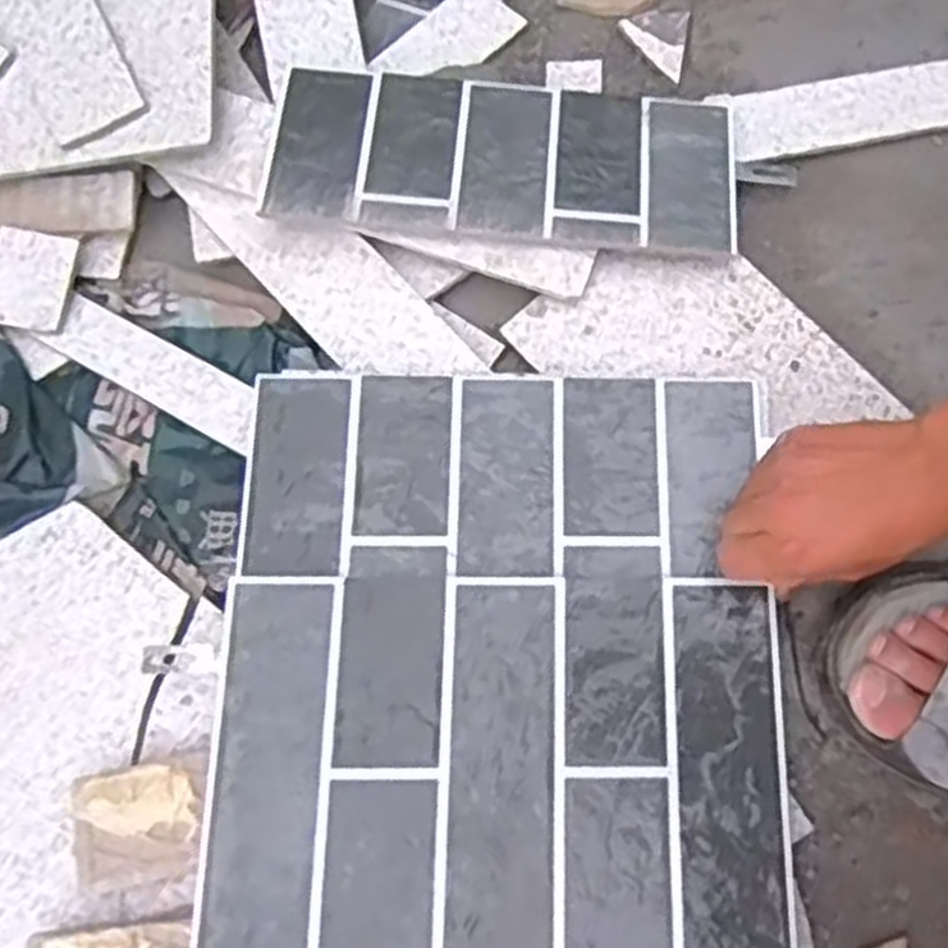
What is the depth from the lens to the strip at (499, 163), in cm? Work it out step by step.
Edges: (271, 143), (736, 183)
Physical size across the line of sight ≈ 31.0 cm
Size in pixels = sqrt((736 - 271)^2 + (183 - 143)^2) = 467 px
Focal length ≈ 970 px
Depth = focal length * physical size / size in pixels = 970 * 31.0 / 467 = 64.4 cm
